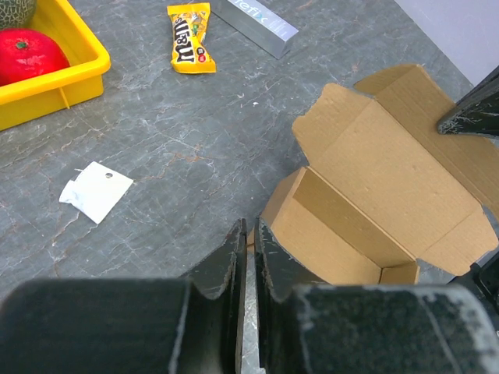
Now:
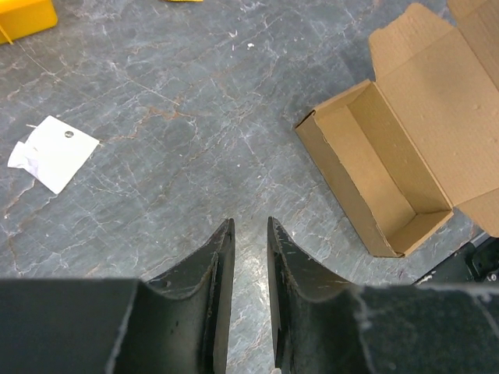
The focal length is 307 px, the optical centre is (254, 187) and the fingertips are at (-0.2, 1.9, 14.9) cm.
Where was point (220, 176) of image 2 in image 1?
[236, 207]
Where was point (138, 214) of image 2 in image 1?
[166, 241]
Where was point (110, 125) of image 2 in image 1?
[142, 167]
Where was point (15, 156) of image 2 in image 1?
[64, 193]
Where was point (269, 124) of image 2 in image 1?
[276, 163]
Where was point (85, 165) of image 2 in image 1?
[121, 200]
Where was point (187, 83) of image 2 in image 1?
[205, 134]
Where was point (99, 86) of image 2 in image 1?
[133, 138]
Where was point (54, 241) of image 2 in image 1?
[93, 266]
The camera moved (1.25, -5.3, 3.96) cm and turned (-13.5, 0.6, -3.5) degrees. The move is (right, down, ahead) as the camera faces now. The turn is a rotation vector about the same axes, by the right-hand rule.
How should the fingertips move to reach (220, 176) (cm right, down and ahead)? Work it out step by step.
Same point in image 1: (236, 207)
Lens distortion: small
With the camera's turn undone = (236, 207) rotated by (13.5, -0.6, 3.5) degrees = (234, 133)
Parallax in y = 133 − 176 = -43 px
Pixels from centre = 133 − 187 = -54 px
Depth = (focal length × move down − pixels from centre × move ahead) ÷ parallax = (307 × (-5.3) − (-54) × 3.96) ÷ (-43) = (-1627.1 − (-213.84)) ÷ (-43) = -1413.26 ÷ (-43) = 32.9 cm
Right of the camera = (x − centre x) × depth ÷ focal length = (220 − 254) × 32.9 ÷ 307 = -3.6 cm
Down from the camera = (y − centre y) × depth ÷ focal length = (176 − 187) × 32.9 ÷ 307 = -1.2 cm
From the fingertips = (right, down, depth) − fingertips = (-3.6, -1.2, 32.9) − (-0.2, 1.9, 14.9) = (-3.4, -3.1, 18.0) cm
Between the fingers? no
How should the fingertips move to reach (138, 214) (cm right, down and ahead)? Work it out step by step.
Same point in image 1: (166, 241)
Lens distortion: small
With the camera's turn undone = (166, 241) rotated by (13.5, -0.6, 3.5) degrees = (163, 163)
Parallax in y = 163 − 214 = -51 px
Pixels from centre = 163 − 187 = -24 px
Depth = (focal length × move down − pixels from centre × move ahead) ÷ parallax = (307 × (-5.3) − (-24) × 3.96) ÷ (-51) = (-1627.1 − (-95.04)) ÷ (-51) = -1532.06 ÷ (-51) = 30.0 cm
Right of the camera = (x − centre x) × depth ÷ focal length = (138 − 254) × 30.0 ÷ 307 = -11.3 cm
Down from the camera = (y − centre y) × depth ÷ focal length = (214 − 187) × 30.0 ÷ 307 = 2.6 cm
From the fingertips = (right, down, depth) − fingertips = (-11.3, 2.6, 30.0) − (-0.2, 1.9, 14.9) = (-11.1, 0.7, 15.1) cm
Between the fingers? no
